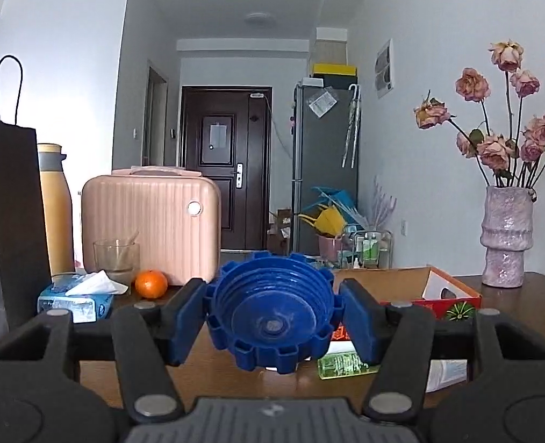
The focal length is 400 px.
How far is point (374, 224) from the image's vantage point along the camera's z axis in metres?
2.81

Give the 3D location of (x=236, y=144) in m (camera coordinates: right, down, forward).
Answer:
(-0.463, -0.976, 5.033)

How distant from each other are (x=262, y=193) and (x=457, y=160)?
12.014 ft

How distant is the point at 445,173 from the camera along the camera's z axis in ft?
5.45

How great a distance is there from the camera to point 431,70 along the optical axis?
1759 mm

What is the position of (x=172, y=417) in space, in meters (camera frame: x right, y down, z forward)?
(-0.017, 0.033, 0.060)

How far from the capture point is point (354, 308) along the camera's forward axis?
12.2cm

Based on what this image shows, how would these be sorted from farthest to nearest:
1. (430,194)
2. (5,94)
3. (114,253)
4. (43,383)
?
(5,94) > (430,194) > (114,253) > (43,383)

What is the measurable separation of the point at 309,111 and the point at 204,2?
156.3 centimetres

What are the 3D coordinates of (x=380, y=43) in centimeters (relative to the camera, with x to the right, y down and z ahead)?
(78.6, -128.2, 263.9)

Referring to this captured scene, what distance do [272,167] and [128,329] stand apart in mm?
5006

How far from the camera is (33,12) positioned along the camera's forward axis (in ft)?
8.82

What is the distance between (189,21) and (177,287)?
3974mm

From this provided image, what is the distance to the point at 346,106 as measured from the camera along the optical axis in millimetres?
3305

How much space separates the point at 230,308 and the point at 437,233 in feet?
5.83

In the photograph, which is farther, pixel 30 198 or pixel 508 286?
pixel 508 286

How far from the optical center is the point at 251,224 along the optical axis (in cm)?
512.4

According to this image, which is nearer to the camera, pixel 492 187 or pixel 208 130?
pixel 492 187

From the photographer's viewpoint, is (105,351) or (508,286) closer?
(105,351)

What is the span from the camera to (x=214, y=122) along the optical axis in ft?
16.41

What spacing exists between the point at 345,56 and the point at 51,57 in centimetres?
281.3

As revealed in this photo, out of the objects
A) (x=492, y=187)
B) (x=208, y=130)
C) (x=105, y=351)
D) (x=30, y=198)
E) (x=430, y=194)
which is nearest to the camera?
(x=105, y=351)

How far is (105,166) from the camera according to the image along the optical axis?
285.2 centimetres
